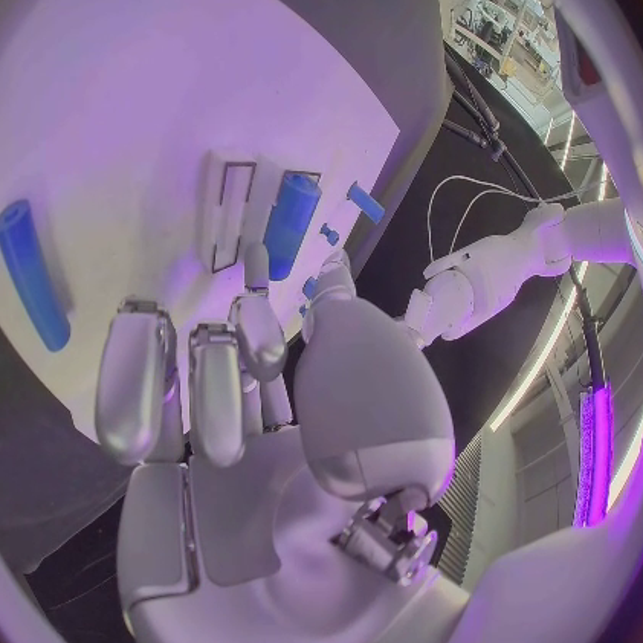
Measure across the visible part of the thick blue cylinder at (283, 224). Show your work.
True span ≈ 2.3 cm
Endpoints: (270, 220), (304, 232)
Span in the image = √((304 − 270)² + (232 − 220)²) = 36 px
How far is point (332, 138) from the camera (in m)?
0.14
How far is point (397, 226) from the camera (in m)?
0.63
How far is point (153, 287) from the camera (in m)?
0.10
